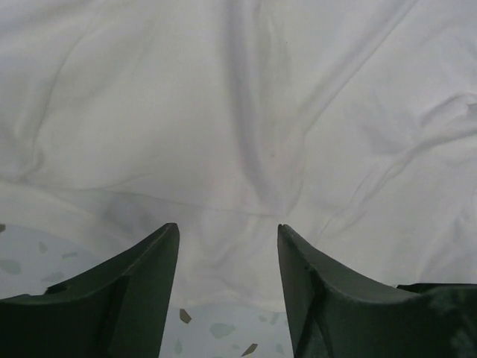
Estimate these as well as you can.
The lateral move that lines the hand up with the white cloth at (383, 78) is 12.3 centimeters to the right.
The gripper's remaining advance to be level with the white cloth at (383, 78) is 13.8 centimeters.
